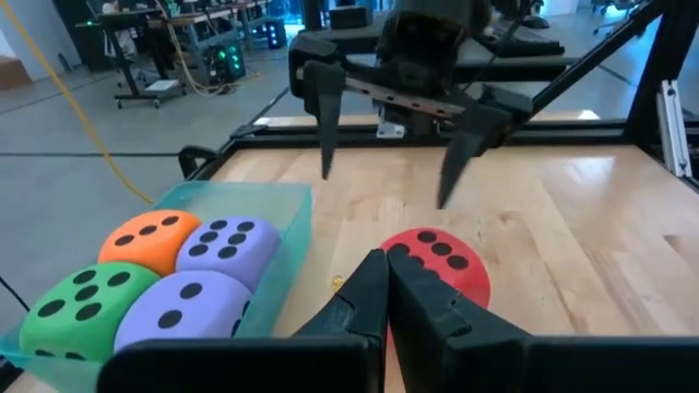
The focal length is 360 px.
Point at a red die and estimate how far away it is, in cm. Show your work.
Location: (433, 246)
Opposite edges: (402, 232), (489, 284)
Apparent size = sqrt((489 - 402)**2 + (284 - 232)**2) = 101 px
True size ~ 8.1 cm
Depth = focal length * true size / apparent size = 360 * 8.1 / 101 = 28.9 cm
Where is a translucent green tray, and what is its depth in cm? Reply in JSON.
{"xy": [277, 202], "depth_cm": 44.7}
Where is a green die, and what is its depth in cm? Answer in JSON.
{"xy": [73, 318], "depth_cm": 25.6}
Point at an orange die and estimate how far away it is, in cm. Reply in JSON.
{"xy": [144, 243], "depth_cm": 32.6}
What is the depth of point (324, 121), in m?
0.246
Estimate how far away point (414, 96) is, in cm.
26.8
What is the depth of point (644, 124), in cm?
57.1
